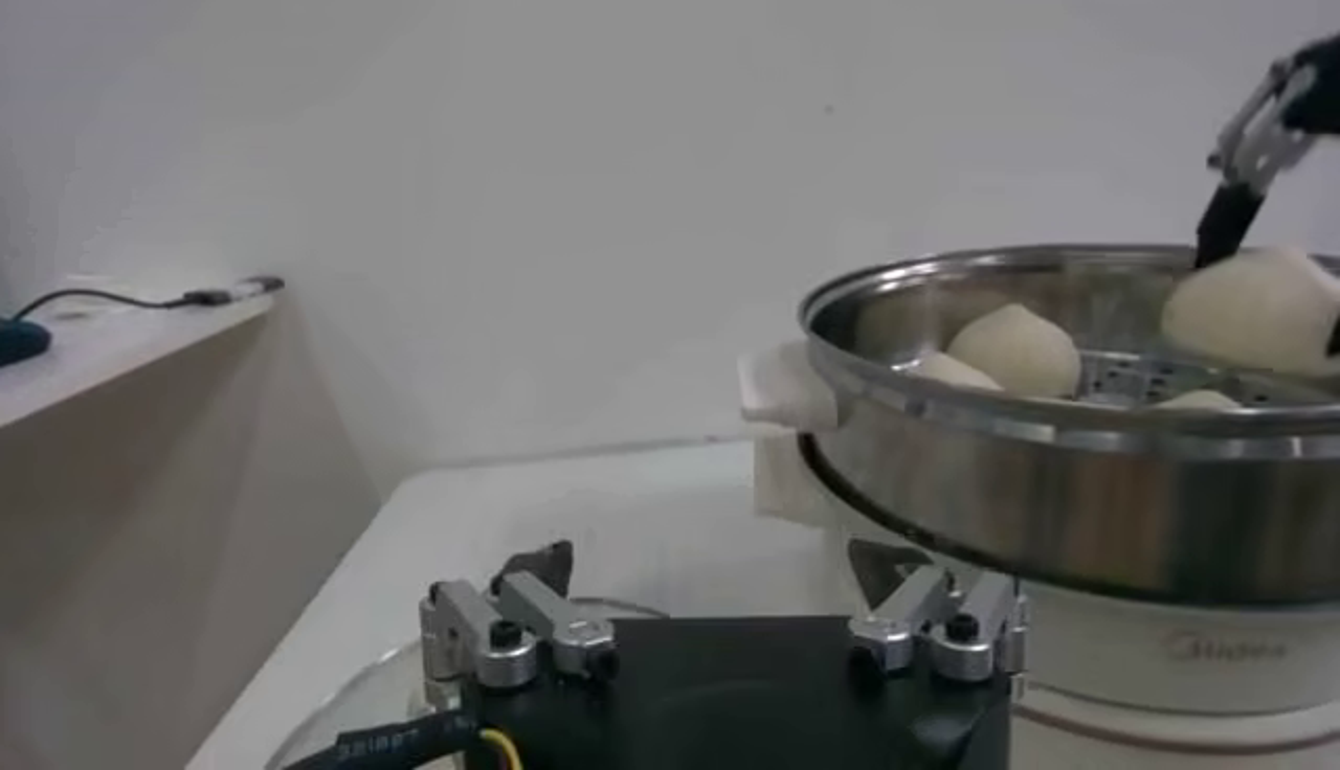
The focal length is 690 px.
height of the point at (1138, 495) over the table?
0.197 metres
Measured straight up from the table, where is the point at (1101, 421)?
0.222 metres
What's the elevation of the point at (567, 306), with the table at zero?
0.159 metres
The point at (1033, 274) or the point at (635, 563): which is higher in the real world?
the point at (1033, 274)
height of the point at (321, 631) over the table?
0.000 metres
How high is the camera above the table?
0.328 metres
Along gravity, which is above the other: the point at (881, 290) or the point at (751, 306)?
the point at (881, 290)
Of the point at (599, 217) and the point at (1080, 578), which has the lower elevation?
the point at (1080, 578)
